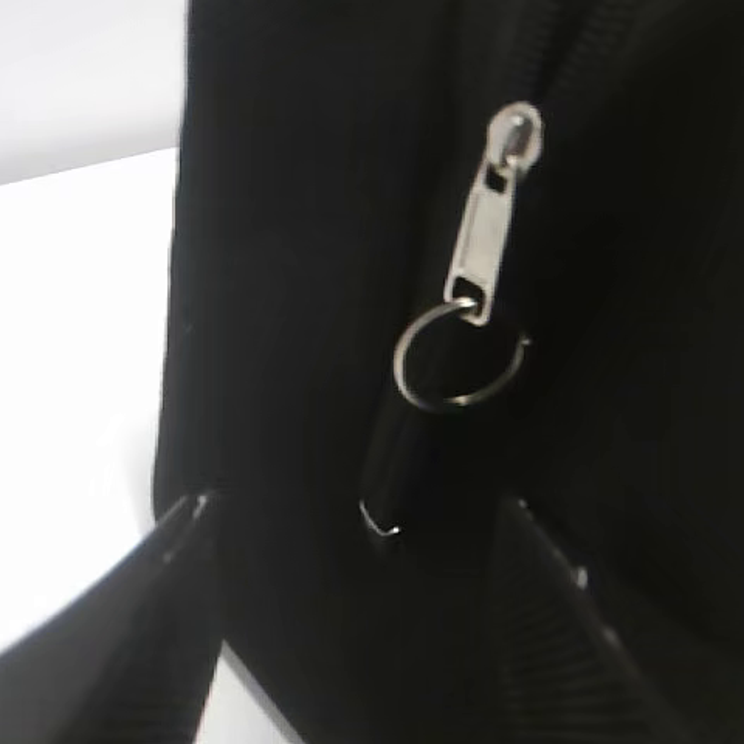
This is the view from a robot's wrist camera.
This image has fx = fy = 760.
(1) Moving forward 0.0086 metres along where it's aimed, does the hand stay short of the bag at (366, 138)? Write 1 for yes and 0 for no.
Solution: 1
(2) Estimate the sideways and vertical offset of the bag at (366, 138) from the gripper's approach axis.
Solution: right by 0.001 metres and up by 0.064 metres
